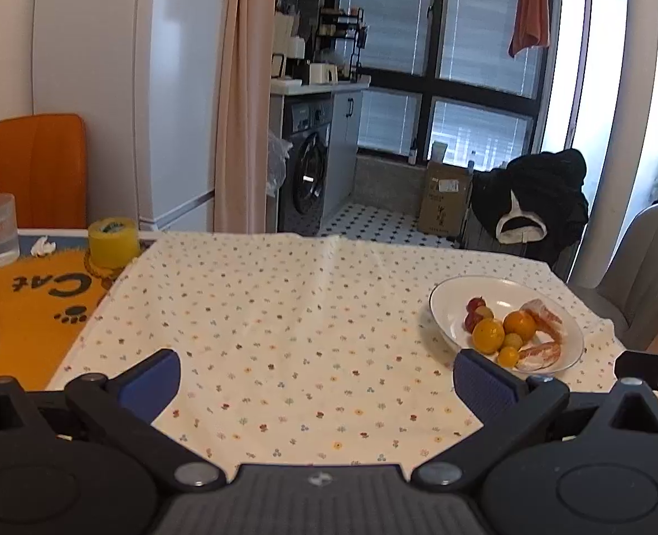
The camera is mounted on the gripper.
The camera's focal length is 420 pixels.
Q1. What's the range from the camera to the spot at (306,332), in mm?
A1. 473 mm.

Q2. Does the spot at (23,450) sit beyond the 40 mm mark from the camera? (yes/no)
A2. Yes.

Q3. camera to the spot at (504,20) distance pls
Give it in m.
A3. 2.315 m.

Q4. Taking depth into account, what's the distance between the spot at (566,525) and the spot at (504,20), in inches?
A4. 121.9 in.

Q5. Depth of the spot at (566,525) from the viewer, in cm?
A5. 4.3 cm.

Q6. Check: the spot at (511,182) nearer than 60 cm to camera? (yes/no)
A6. No.

